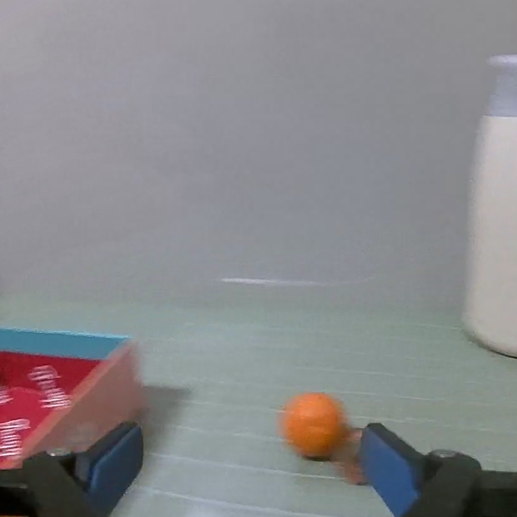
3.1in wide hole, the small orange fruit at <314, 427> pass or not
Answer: yes
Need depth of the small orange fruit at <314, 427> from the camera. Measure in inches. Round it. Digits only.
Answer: 11
